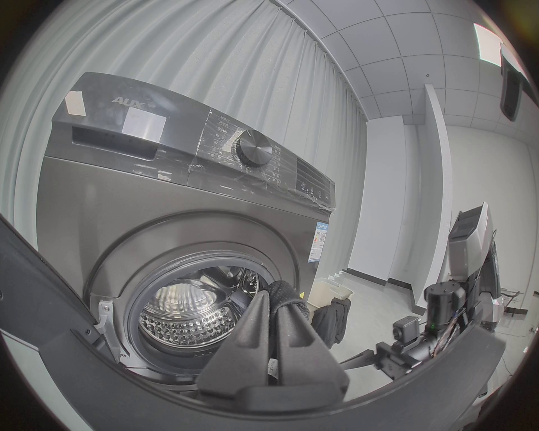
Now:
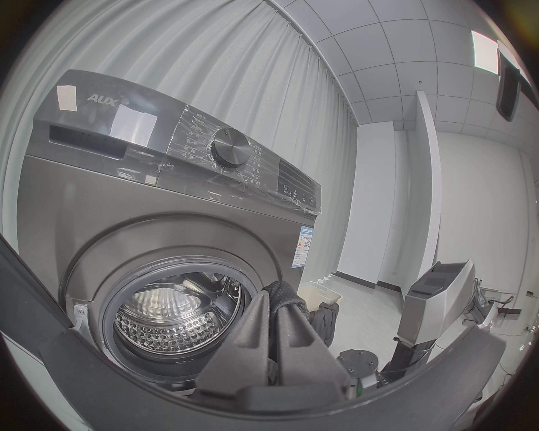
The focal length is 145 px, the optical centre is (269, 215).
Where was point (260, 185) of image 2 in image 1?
[281, 184]
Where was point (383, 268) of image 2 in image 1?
[394, 265]
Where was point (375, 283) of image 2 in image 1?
[385, 280]
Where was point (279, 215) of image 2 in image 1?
[297, 211]
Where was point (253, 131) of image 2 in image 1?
[265, 128]
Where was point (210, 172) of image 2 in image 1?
[236, 172]
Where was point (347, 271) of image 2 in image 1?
[357, 268]
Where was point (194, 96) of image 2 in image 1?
[206, 94]
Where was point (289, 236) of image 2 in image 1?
[306, 232]
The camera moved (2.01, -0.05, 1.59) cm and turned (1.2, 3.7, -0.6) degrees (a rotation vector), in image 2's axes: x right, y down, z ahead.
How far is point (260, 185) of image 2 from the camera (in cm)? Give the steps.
In image 1: (281, 184)
Lens distortion: small
Without the rotation = (281, 184) rotated by (-1.2, -3.7, 0.6) degrees = (272, 187)
Shift in x = 272 - 260 = 12 px
Pixels from centre = 272 - 269 = 3 px
Depth = (focal length * move right - pixels from centre * move ahead) / shift = (145 * 2.01 - 3 * 1.59) / 12 = (291.45 - 4.77) / 12 = 286.68 / 12 = 23.9 cm
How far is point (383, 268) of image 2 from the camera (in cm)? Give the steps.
In image 1: (394, 265)
Lens distortion: too large to triangulate
Estimated depth ≈ 188.2 cm
